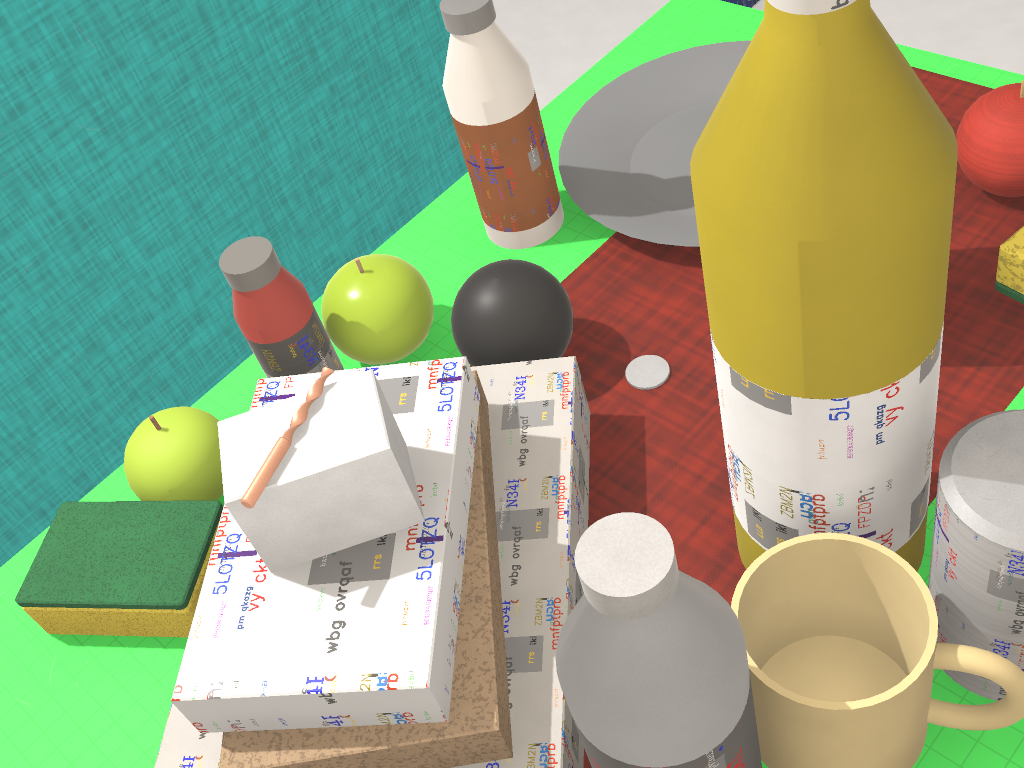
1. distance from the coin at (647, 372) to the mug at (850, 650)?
About 7.9 in
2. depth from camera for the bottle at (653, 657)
About 13.9 in
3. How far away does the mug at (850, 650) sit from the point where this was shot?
About 20.2 in
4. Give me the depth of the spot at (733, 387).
About 17.6 in
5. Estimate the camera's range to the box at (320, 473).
About 17.6 in
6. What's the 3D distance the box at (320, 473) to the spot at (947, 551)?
About 9.6 in
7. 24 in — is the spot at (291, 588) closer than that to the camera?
Yep
